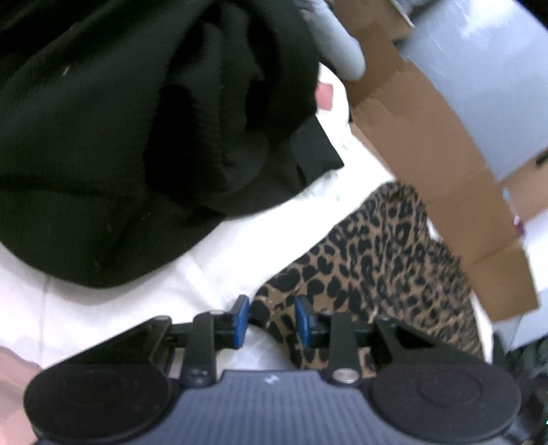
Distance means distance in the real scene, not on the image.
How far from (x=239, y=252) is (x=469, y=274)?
1.961 ft

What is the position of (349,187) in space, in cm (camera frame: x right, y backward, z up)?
(9.1, -29.2, 6.2)

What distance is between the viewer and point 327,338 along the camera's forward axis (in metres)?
0.096

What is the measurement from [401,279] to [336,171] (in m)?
0.149

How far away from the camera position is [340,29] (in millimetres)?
306

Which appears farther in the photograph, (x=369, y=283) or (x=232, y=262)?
(x=369, y=283)

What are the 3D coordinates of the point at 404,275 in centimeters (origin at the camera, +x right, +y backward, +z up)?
(15.4, -26.9, -4.4)

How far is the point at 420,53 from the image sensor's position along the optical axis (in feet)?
1.255

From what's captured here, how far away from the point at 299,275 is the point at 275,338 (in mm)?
50

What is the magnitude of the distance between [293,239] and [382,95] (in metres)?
0.476

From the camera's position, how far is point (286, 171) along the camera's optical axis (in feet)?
0.665

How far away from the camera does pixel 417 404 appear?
0.138 feet

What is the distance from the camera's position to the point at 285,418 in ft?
0.142

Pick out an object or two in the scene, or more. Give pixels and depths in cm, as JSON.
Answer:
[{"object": "cardboard wall", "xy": [428, 154], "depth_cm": 46.2}, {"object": "grey sleeve", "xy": [339, 51], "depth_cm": 34.2}]

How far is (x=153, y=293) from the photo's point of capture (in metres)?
0.122

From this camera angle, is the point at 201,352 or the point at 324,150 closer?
the point at 201,352

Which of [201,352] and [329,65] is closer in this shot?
[201,352]

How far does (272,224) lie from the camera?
19.2 cm
